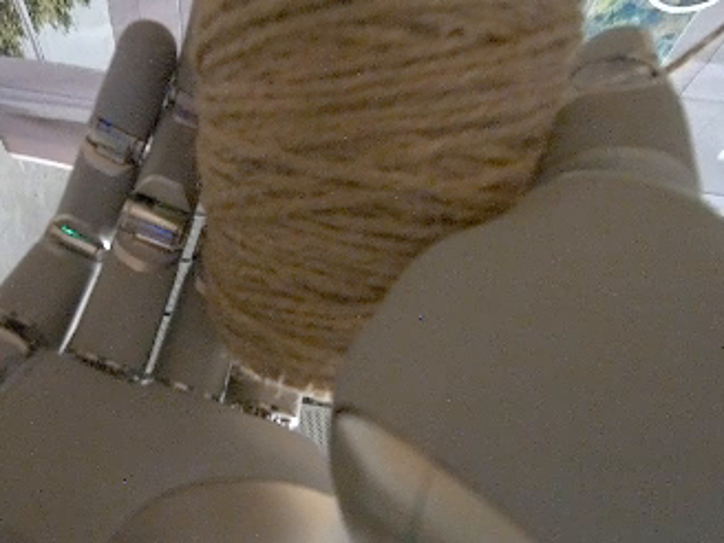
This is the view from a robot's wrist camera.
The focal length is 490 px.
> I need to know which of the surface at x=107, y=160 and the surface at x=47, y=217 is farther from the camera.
The surface at x=47, y=217 is more distant.
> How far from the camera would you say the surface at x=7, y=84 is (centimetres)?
It's about 68.1 centimetres away.
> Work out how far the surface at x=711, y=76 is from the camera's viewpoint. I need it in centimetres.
Around 73.4 centimetres.
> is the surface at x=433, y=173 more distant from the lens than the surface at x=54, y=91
No.
